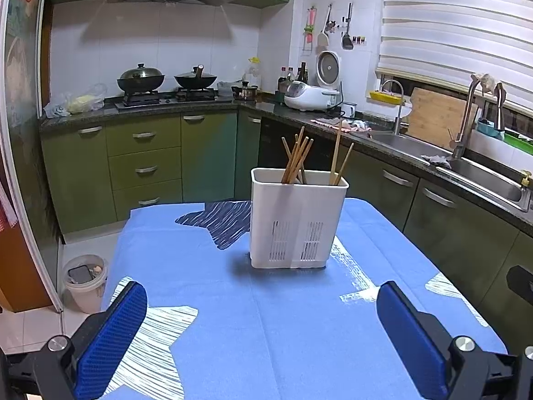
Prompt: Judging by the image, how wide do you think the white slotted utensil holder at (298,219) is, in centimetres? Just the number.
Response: 13.7

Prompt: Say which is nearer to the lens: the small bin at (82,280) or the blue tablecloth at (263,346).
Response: blue tablecloth

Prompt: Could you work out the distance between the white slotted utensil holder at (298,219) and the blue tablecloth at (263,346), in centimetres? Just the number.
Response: 19.3

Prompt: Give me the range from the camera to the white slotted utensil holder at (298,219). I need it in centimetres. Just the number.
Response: 42.3

